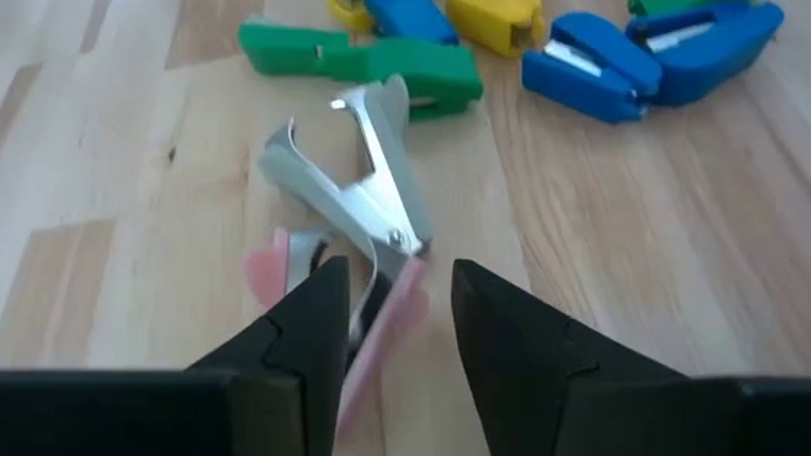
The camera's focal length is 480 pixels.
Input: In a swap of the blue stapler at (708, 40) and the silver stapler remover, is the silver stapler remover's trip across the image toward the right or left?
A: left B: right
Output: B
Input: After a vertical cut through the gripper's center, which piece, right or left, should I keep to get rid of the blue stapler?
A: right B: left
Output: B
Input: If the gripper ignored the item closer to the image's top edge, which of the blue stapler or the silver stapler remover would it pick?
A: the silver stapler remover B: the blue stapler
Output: A
